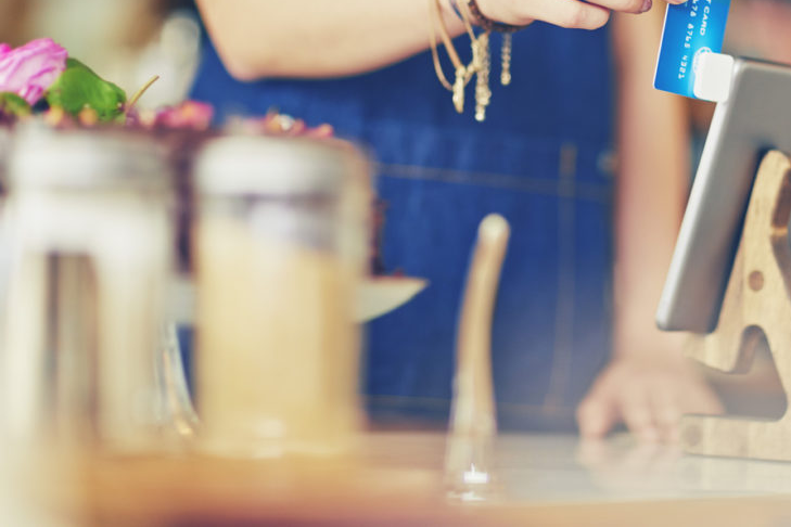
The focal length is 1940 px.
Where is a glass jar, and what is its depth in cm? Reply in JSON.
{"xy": [279, 292], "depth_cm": 82.3}
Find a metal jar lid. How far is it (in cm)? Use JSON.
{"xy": [278, 166], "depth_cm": 81.8}
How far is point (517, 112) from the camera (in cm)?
150.0
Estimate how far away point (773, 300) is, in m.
1.12
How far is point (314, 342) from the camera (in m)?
0.83
